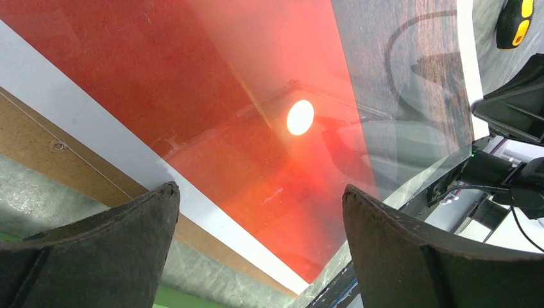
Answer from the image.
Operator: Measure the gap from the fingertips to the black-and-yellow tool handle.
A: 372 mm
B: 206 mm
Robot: A: 372 mm
